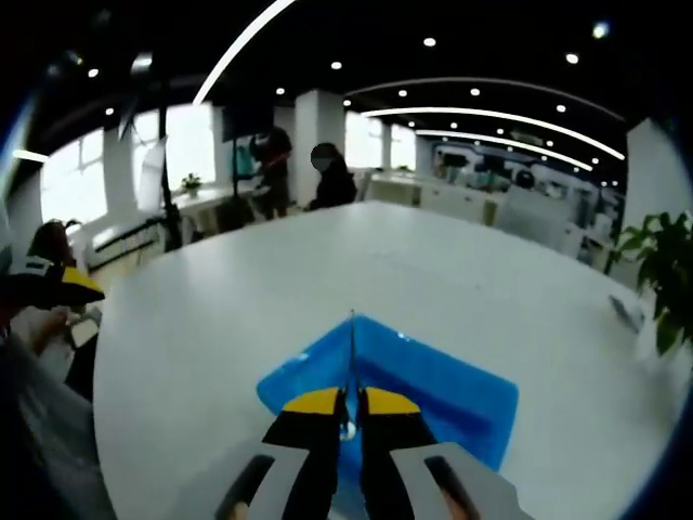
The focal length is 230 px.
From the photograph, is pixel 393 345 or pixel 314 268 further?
pixel 314 268

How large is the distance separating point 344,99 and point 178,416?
499.7 cm

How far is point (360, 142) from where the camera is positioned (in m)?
4.73

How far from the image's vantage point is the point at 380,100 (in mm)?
3929

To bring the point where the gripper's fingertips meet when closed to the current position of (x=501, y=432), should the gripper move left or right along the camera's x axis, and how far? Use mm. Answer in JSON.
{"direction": "right", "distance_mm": 104}

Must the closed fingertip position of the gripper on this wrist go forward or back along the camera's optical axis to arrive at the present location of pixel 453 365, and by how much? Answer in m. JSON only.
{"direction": "forward", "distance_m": 0.041}

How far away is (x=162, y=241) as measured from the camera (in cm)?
155.2

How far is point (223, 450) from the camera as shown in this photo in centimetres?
13.1

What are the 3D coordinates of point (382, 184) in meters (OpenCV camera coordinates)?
(0.503, -1.398, 3.264)

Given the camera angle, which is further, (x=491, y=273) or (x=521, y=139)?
(x=521, y=139)

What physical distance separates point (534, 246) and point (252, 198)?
2211mm

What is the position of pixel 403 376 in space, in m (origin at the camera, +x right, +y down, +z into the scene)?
(0.051, 0.095, 0.201)

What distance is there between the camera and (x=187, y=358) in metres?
0.22

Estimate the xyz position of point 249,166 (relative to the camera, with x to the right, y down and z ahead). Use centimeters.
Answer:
(-75.5, -83.6, 147.6)

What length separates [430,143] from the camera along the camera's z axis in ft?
16.17

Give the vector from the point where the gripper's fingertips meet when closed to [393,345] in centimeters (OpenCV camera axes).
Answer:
(3.6, 0.0, 7.6)

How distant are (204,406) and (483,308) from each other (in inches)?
15.68

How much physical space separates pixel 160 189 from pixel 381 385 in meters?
0.76

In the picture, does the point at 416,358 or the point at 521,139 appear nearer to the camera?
the point at 416,358

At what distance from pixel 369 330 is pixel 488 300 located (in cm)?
25.5

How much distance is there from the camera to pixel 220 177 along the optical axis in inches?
142.38

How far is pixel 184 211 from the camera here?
160.3cm

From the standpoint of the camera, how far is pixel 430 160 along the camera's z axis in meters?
5.17

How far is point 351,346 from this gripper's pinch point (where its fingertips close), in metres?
0.09

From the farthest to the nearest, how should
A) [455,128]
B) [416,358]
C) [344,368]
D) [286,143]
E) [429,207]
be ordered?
1. [455,128]
2. [429,207]
3. [286,143]
4. [344,368]
5. [416,358]

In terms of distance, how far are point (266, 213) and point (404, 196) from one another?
210.1cm

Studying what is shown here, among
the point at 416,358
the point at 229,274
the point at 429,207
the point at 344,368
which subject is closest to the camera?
the point at 416,358
